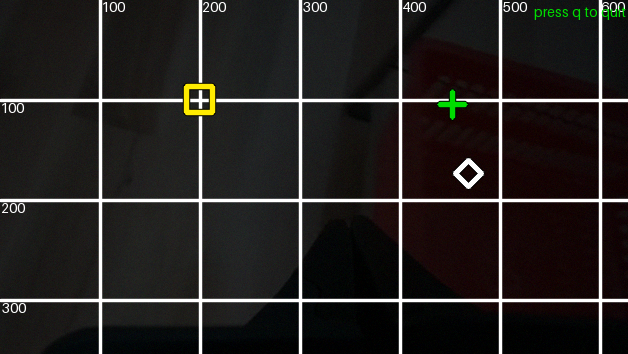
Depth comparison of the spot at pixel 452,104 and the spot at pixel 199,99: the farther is the spot at pixel 199,99.
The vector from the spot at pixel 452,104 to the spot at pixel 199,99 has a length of 12.5 centimeters.
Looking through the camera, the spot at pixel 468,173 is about 20.2 centimeters away.
